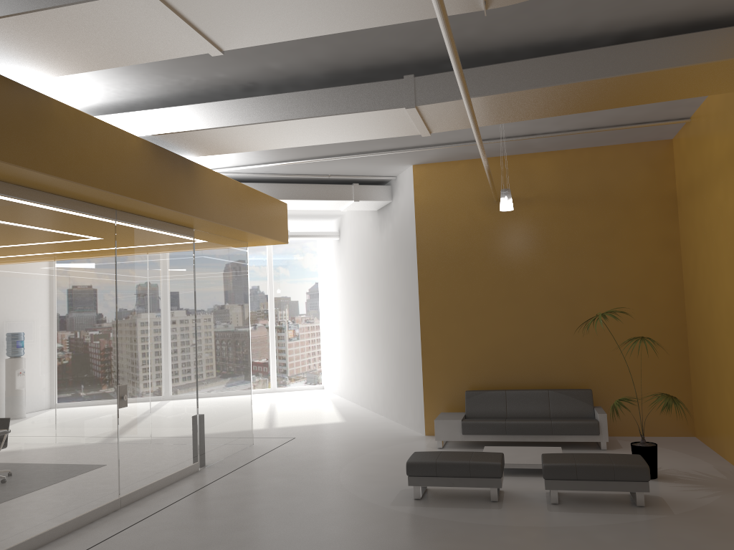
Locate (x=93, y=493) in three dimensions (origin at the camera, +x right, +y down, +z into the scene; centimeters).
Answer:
(-280, 224, 652)

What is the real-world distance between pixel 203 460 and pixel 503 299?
5.15 meters

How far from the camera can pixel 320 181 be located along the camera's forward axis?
1168 centimetres

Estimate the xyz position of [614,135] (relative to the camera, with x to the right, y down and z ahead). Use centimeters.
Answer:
(367, -206, 941)

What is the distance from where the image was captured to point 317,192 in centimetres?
1142

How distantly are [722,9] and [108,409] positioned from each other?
7084mm

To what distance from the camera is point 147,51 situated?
16.3 feet

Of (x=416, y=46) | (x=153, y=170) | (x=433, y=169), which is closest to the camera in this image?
(x=416, y=46)

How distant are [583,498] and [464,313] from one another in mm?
4195

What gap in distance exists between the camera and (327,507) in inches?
261

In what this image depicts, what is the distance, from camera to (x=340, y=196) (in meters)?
11.5

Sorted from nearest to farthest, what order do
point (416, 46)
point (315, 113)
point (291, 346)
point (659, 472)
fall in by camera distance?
point (416, 46)
point (315, 113)
point (659, 472)
point (291, 346)

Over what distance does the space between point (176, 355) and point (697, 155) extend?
7319mm

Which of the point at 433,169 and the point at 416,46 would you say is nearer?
the point at 416,46

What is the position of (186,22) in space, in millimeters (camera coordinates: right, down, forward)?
(-1280, -1787, 4495)

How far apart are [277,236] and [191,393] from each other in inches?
121

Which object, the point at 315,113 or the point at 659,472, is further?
the point at 659,472

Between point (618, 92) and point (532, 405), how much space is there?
5.03 meters

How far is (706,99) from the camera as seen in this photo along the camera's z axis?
7.88m

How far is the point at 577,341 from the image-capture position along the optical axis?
9.90 metres

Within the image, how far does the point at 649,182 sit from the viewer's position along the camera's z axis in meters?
9.77

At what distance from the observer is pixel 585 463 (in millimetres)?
6345

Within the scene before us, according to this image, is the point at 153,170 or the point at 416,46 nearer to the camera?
the point at 416,46
